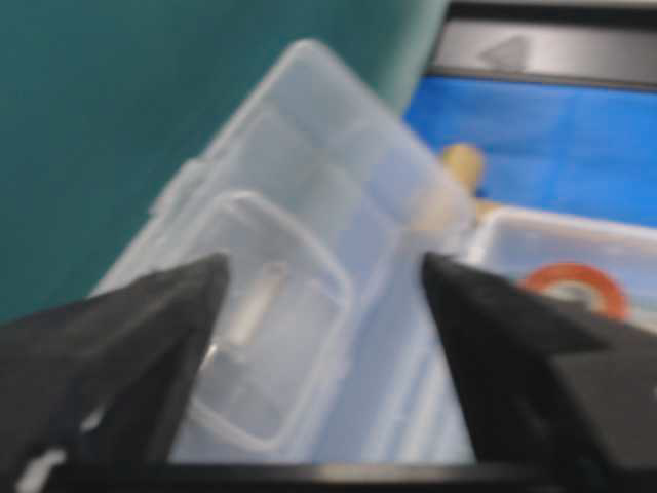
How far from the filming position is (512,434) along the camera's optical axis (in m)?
0.123

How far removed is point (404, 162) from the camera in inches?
19.62

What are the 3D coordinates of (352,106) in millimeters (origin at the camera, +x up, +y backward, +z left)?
(99, -473, -26)

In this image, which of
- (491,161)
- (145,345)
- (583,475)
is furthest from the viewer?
(491,161)

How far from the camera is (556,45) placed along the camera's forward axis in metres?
0.709

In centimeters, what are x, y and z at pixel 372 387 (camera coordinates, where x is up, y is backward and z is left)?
(-10.2, -45.6, -3.9)

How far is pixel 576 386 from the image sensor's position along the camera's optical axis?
0.088 metres

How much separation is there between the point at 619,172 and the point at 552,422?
540 millimetres

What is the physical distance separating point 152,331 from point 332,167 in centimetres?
37.4

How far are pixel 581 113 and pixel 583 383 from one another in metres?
0.602

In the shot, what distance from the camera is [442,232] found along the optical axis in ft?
1.639

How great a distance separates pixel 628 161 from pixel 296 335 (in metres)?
0.343

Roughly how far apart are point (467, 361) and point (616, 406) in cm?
5.0

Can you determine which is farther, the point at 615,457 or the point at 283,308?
the point at 283,308

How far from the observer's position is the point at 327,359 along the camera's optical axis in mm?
468

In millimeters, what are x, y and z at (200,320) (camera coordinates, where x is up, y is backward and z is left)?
(-18, -149, 27)

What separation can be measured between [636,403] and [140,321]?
3.08 inches

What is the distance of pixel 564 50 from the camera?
0.700 meters

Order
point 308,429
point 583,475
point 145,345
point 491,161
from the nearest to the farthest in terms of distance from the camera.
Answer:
1. point 583,475
2. point 145,345
3. point 308,429
4. point 491,161

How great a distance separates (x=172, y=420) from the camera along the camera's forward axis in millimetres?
133

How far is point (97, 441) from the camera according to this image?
0.124 m

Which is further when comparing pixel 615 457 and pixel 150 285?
pixel 150 285
